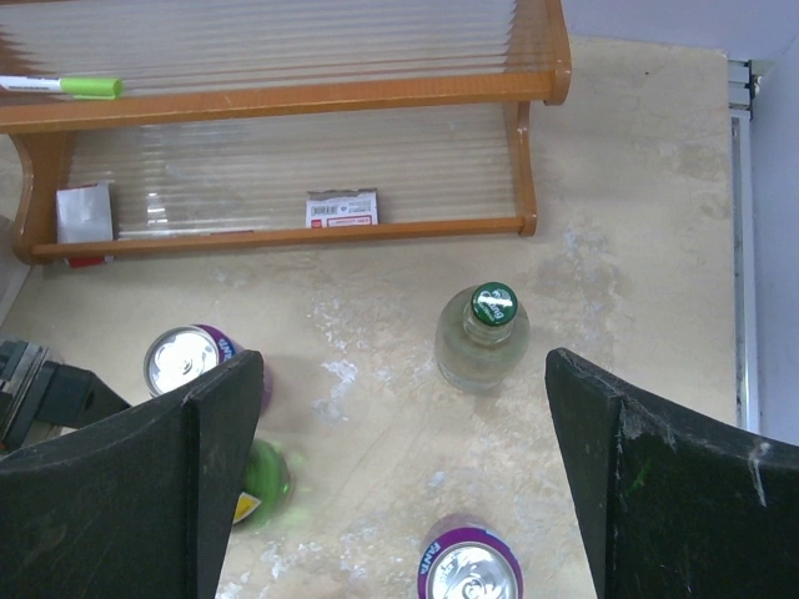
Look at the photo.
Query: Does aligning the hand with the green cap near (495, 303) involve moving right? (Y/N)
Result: Y.
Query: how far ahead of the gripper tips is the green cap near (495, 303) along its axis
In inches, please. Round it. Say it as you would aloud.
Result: Four inches.
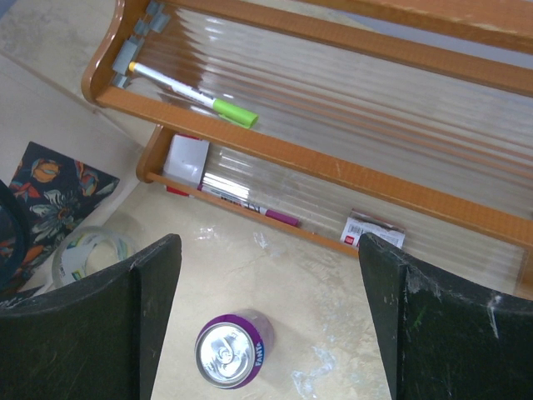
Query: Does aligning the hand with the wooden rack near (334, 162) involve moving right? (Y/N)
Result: Y.
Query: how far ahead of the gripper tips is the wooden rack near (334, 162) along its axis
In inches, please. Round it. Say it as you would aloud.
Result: Five inches.
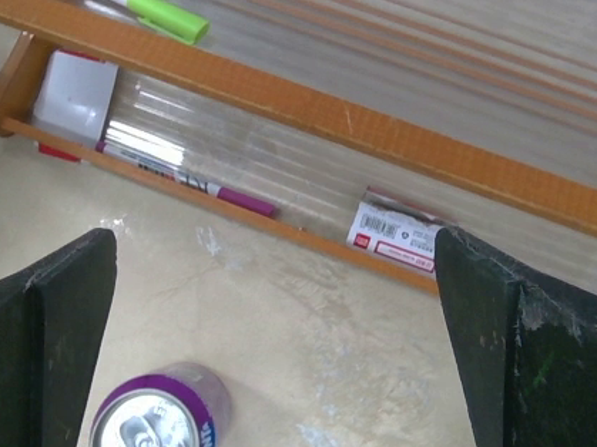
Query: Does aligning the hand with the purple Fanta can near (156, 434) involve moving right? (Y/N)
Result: N.
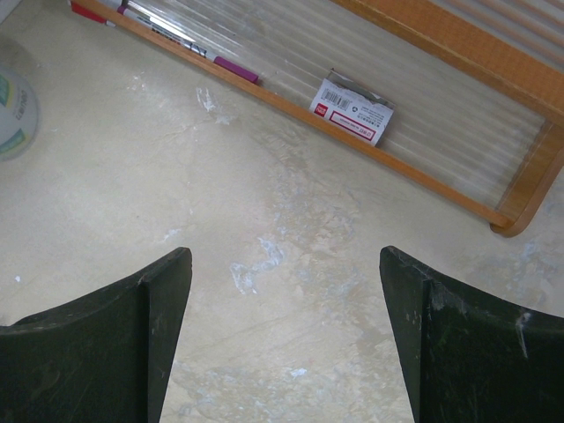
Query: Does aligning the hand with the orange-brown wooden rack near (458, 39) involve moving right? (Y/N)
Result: Y.
